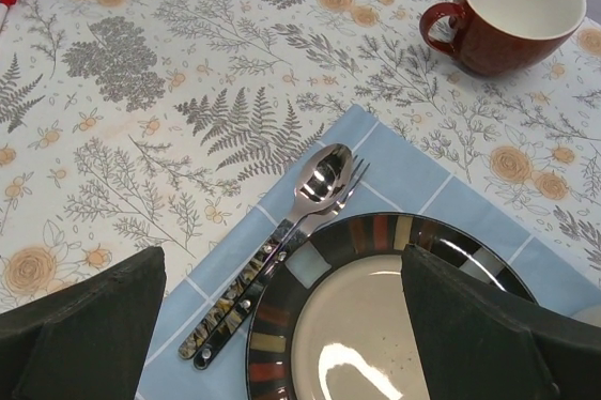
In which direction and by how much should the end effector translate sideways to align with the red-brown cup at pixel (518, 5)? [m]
right 0.218 m

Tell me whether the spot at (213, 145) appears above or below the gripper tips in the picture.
above

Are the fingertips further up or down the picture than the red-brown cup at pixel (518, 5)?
down

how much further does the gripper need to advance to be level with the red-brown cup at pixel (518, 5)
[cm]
around 31.5 cm

